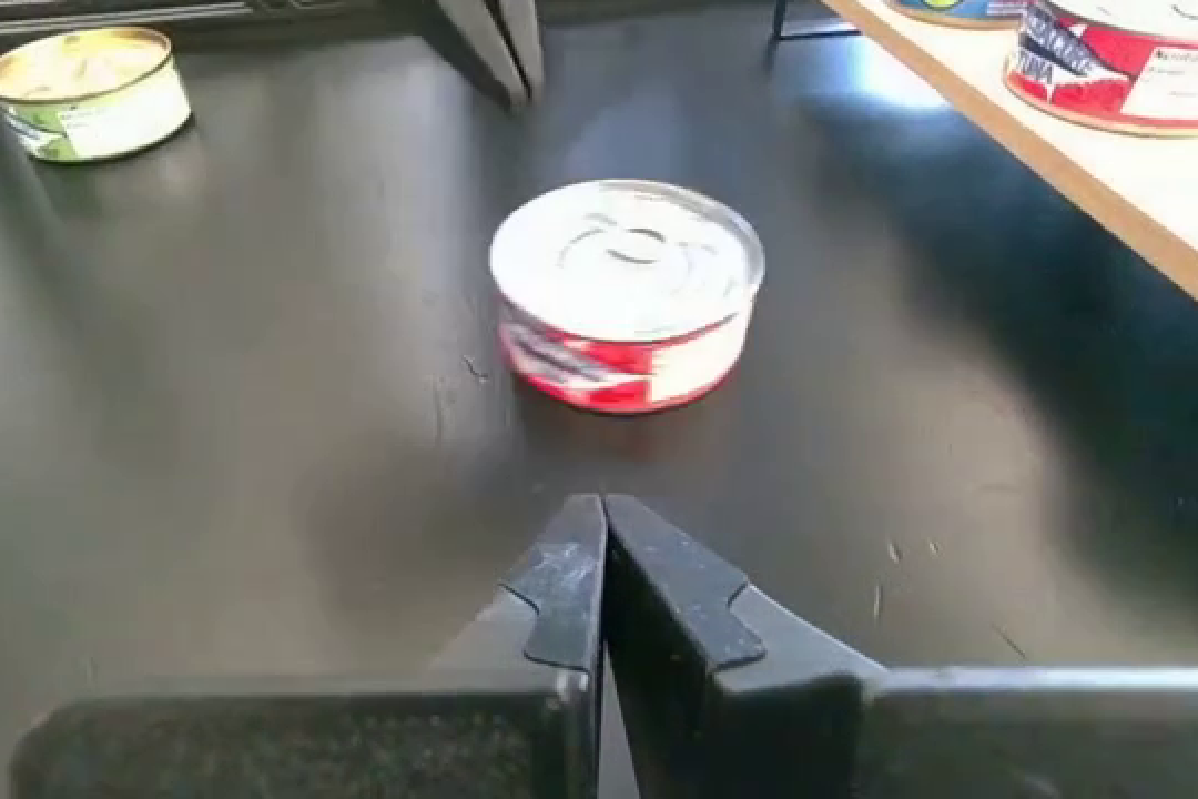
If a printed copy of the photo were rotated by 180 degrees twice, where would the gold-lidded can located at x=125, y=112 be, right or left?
left
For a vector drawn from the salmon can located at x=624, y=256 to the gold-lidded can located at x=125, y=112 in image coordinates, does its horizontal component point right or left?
left
